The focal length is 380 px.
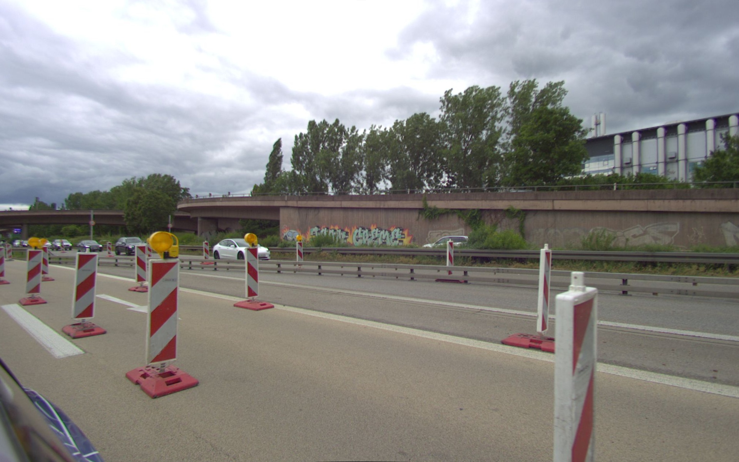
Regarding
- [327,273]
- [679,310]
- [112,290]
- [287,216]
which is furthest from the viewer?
[287,216]

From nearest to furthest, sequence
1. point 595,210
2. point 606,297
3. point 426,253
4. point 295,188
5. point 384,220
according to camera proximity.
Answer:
point 606,297, point 426,253, point 595,210, point 384,220, point 295,188

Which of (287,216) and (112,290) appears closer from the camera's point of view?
(112,290)

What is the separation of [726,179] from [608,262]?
24.7 m

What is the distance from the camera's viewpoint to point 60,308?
28.0ft

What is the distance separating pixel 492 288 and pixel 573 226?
17.7 m

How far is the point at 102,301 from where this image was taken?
9373 mm

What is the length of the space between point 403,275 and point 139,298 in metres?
7.65

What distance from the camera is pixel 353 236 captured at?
3814 centimetres

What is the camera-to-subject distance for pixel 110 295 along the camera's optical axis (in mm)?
10512

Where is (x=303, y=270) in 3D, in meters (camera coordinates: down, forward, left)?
(1.72, 16.78, 2.66)

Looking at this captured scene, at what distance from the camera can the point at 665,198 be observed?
21.6m

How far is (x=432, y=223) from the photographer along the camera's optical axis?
32190mm

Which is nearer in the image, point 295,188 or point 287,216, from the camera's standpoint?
point 287,216

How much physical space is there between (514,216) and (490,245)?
12.8 meters

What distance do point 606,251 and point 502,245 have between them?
3.63 meters

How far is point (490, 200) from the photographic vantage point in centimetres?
2841

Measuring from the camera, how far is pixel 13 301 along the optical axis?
963 centimetres

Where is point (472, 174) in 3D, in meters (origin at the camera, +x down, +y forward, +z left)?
(-6.67, 47.84, -13.58)

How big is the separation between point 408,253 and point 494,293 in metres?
9.28

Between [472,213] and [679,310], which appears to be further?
[472,213]

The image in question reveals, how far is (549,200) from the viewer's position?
25.7 m

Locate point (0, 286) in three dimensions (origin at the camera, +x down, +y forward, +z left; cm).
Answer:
(189, 1316, 1244)
